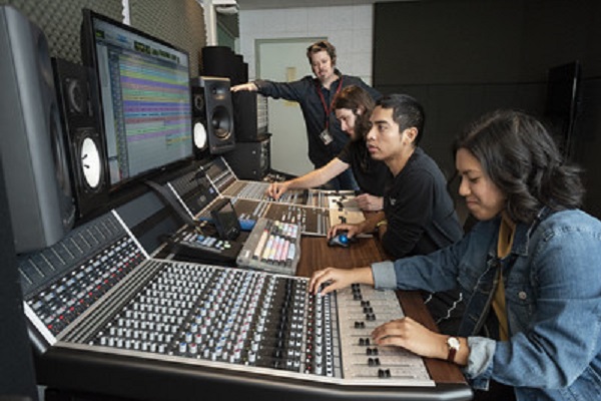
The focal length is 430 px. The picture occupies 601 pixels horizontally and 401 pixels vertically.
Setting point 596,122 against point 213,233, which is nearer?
point 213,233

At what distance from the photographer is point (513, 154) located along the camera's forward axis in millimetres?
865

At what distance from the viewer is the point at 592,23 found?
13.7 ft

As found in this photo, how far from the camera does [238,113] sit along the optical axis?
8.13 ft

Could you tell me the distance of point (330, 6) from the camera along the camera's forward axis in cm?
486

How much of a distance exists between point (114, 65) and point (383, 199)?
3.98 ft

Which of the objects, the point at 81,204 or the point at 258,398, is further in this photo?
the point at 81,204

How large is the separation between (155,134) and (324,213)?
0.74 meters

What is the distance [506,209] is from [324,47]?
2121mm

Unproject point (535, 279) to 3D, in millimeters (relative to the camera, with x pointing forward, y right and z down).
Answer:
(845, 465, 156)

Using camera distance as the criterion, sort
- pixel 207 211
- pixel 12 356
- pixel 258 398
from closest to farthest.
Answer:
pixel 12 356 → pixel 258 398 → pixel 207 211

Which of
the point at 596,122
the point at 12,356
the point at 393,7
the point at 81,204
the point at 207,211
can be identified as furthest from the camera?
the point at 393,7

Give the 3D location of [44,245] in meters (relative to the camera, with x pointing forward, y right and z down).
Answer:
(0.65, -0.39, 0.07)

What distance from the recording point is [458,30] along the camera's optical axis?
15.4 feet

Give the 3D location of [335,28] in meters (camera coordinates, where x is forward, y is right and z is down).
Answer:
(4.91, 0.40, -1.98)

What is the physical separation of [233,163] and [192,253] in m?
1.36

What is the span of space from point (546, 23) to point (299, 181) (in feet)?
12.9

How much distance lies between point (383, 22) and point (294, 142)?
1.70 meters

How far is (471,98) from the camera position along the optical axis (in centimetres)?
485

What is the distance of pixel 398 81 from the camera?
16.1 feet

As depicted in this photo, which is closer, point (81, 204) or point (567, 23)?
point (81, 204)

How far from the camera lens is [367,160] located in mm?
2178

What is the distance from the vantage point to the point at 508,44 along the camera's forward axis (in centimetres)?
464
